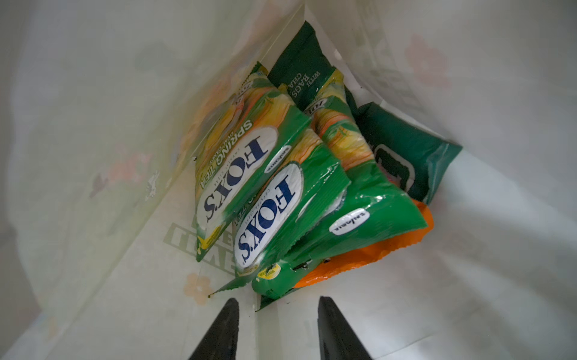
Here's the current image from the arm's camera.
pixel column 273, row 76 observed depth: 23.7 cm
lens-to-snacks at column 268, row 199 distance: 14.7 cm
pixel column 236, row 220 z distance from camera: 17.1 cm
pixel column 294, row 57 or pixel column 369, row 199 farther away: pixel column 294, row 57
